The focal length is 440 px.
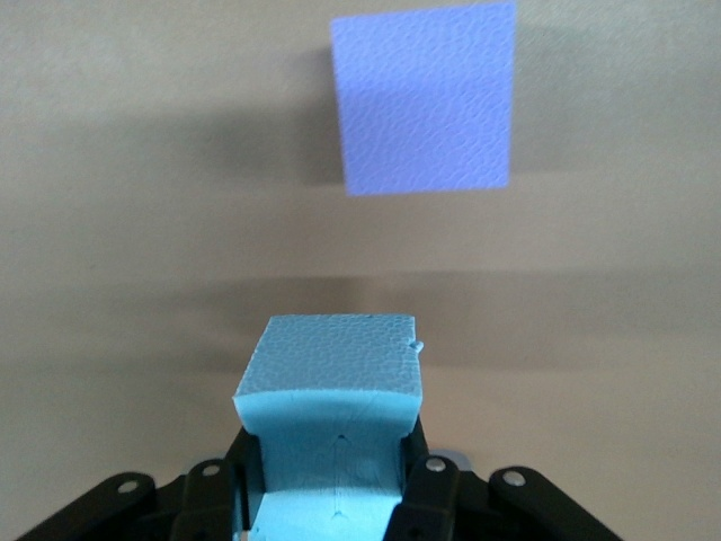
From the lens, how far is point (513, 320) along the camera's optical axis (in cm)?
25.2

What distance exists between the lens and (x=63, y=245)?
0.263 m

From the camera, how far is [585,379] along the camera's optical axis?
262 mm

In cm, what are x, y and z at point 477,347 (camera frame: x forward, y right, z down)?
(26.1, 6.8, 4.5)

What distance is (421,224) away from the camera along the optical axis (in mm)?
235

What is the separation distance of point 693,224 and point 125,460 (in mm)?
406

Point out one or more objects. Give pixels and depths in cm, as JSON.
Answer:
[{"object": "purple block", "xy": [426, 100], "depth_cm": 15.2}]

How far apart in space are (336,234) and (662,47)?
175mm

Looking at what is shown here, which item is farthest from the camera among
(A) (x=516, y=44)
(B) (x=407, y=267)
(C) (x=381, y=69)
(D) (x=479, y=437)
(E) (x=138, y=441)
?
(E) (x=138, y=441)

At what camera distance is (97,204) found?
9.82 inches

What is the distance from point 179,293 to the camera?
268mm

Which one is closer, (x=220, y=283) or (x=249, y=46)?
(x=249, y=46)

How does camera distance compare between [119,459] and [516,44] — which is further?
[119,459]

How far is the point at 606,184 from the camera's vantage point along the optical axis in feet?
0.710

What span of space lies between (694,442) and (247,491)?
0.941 feet

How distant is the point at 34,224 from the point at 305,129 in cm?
17.8

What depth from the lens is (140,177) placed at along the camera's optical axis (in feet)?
0.789

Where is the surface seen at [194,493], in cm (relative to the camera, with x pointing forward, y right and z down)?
(10.6, -4.1, 5.4)
